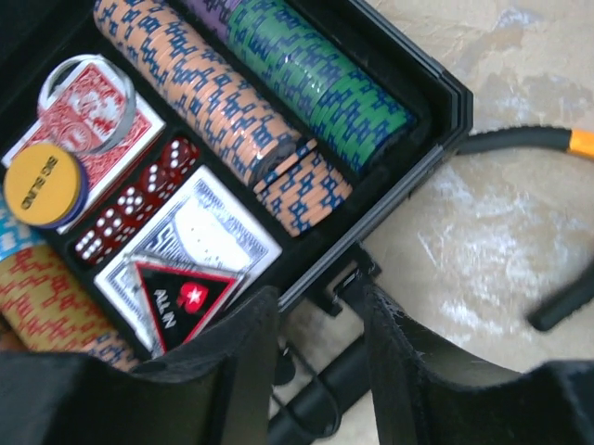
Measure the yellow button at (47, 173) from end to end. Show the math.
Real span ≈ 4.8 cm
Edge pixels: (23, 222), (60, 148)
Span in the image = √((60 − 23)² + (222 − 148)²) = 83 px
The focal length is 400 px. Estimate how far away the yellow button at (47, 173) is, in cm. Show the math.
Distance = focal length × real span ÷ span in the image = 400 × 4.8 ÷ 83 = 23.1 cm
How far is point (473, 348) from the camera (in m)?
0.217
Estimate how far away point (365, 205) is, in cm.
19.1
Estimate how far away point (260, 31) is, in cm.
20.2
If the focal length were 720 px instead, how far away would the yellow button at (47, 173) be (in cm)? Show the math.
Distance = focal length × real span ÷ span in the image = 720 × 4.8 ÷ 83 = 41.6 cm
